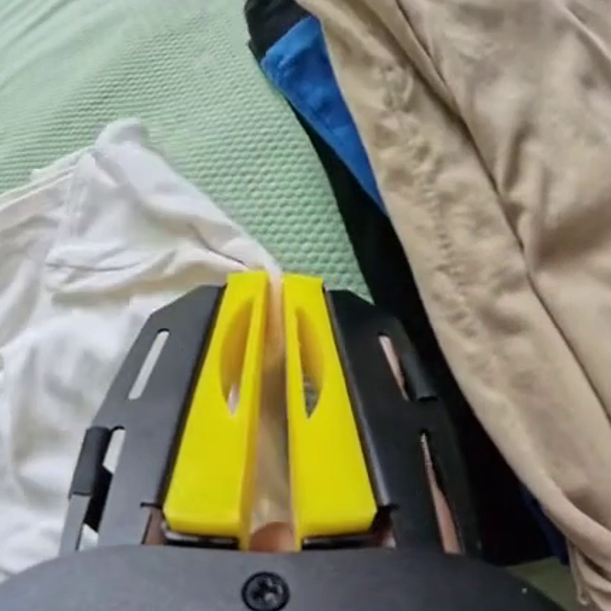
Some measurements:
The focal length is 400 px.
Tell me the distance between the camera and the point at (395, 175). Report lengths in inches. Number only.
6.3
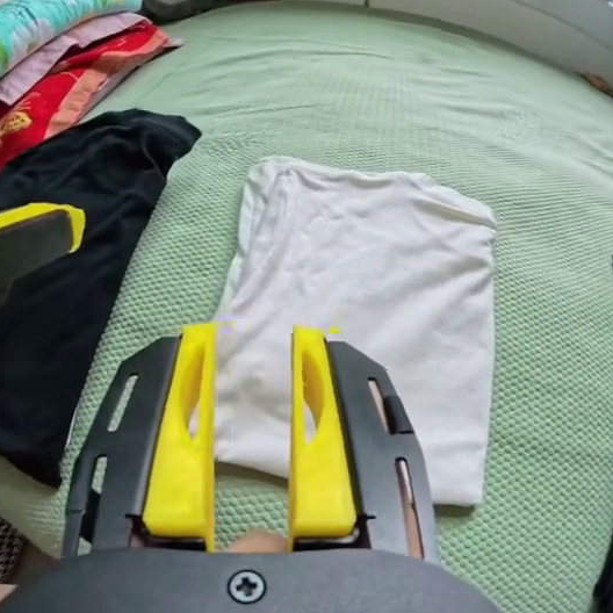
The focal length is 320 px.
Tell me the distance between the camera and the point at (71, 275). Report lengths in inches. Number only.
10.8
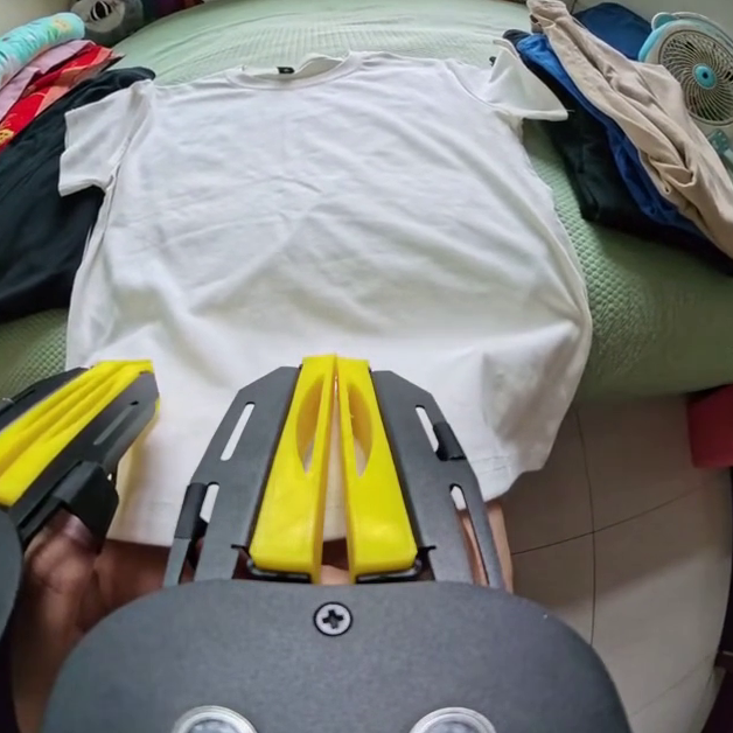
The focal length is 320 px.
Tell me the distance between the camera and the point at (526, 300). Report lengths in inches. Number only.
10.3
